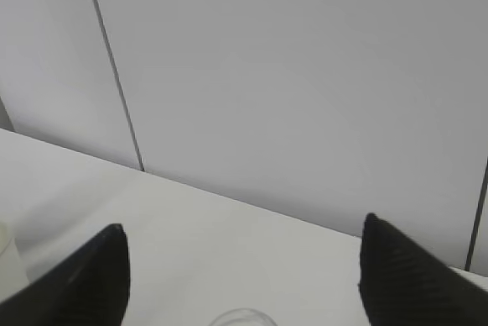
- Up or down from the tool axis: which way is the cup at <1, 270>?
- Down.
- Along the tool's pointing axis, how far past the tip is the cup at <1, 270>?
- 16.8 cm.
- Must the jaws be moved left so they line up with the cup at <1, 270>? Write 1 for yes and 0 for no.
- 1
